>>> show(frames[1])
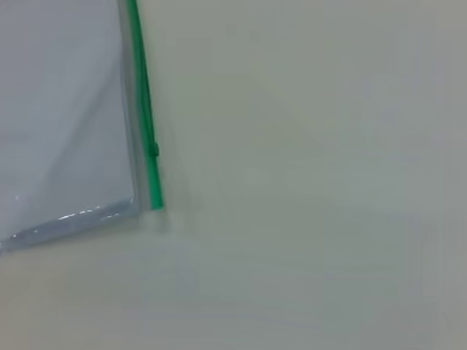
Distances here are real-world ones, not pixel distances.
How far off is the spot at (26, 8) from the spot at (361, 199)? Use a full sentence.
The spot at (361, 199) and the spot at (26, 8) are 358 millimeters apart.
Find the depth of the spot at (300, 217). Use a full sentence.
The estimated depth of the spot at (300, 217) from the camera is 546 millimeters.
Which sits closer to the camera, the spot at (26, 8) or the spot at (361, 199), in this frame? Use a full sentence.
In the comparison between the spot at (26, 8) and the spot at (361, 199), the closer to the camera is the spot at (361, 199).
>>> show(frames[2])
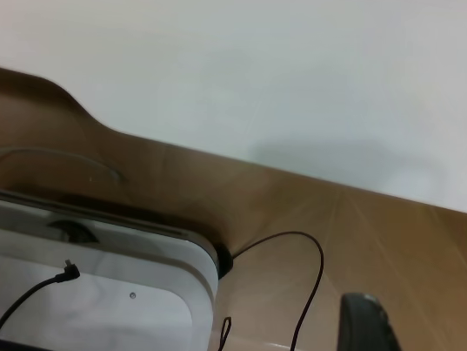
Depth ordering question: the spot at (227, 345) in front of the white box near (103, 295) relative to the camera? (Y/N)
N
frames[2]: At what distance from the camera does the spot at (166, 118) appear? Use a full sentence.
From where the picture was taken, the spot at (166, 118) is about 392 millimeters away.
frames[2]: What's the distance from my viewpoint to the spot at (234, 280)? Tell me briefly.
The spot at (234, 280) sits 1137 millimeters from the camera.
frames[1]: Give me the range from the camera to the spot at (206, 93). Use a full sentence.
The spot at (206, 93) appears at a camera distance of 614 millimeters.
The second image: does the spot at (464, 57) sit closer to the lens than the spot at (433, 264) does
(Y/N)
Y
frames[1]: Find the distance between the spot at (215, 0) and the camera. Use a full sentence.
The spot at (215, 0) appears at a camera distance of 679 millimeters.
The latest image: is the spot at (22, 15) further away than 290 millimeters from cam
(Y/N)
Y
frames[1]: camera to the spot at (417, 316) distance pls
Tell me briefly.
The scene depth at the spot at (417, 316) is 500 millimeters.
